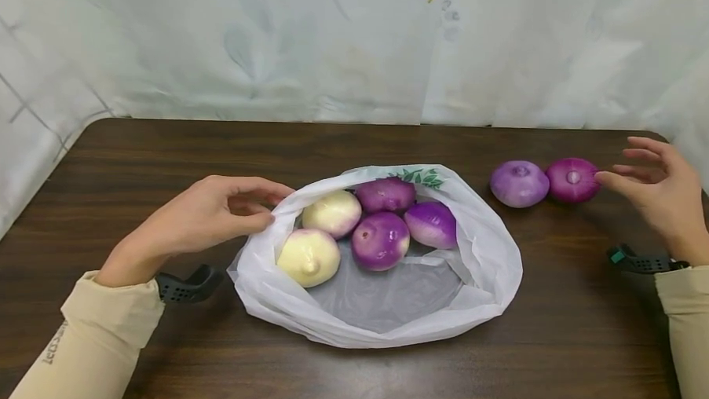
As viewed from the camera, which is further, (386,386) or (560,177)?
(560,177)

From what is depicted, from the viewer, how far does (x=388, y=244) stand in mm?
425

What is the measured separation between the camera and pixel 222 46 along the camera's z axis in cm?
51.2

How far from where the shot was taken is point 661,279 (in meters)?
0.387

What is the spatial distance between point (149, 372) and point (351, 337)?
220 mm

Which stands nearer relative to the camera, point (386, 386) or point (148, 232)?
point (148, 232)

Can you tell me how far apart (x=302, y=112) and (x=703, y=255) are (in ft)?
1.905

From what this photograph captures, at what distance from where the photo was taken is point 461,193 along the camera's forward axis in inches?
17.06

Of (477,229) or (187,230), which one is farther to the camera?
(477,229)

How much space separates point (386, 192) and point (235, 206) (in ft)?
0.584

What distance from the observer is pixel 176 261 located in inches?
18.26

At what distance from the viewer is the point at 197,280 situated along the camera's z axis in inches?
14.39

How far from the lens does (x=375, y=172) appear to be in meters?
0.436

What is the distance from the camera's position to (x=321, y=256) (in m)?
0.417

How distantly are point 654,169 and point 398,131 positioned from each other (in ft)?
1.248

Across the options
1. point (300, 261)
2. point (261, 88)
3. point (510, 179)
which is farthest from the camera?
point (261, 88)

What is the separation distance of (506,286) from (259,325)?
278 mm

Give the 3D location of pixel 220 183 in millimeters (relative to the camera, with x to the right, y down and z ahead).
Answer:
(-130, -17, 366)

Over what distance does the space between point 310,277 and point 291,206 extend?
0.091 metres

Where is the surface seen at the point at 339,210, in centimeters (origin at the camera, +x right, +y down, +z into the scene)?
(-1.8, 1.6, 45.6)

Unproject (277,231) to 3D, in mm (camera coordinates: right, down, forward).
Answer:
(-83, 39, 410)

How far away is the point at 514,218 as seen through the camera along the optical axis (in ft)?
1.720

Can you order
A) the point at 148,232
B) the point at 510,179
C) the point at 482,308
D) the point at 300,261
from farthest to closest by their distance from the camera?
the point at 510,179
the point at 300,261
the point at 482,308
the point at 148,232
